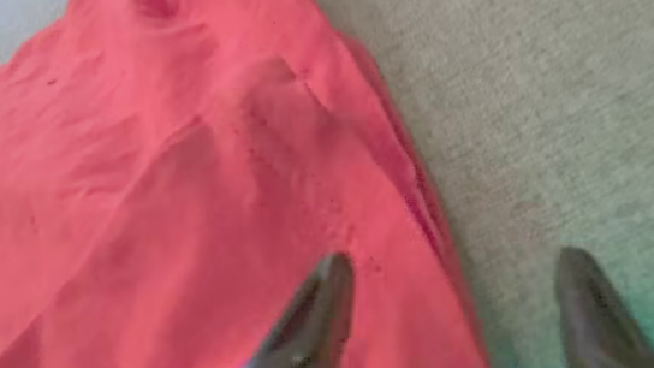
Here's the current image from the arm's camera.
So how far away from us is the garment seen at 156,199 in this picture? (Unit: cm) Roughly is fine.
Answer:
About 14 centimetres
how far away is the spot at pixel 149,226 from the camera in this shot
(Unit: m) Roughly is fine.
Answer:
About 0.15 metres
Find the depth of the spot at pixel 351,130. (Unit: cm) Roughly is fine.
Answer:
About 13 centimetres
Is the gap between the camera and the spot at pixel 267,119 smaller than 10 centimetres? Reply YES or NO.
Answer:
NO
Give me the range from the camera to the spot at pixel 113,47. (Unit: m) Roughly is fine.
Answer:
About 0.21 metres
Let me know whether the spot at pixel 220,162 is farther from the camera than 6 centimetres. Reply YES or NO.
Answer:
YES
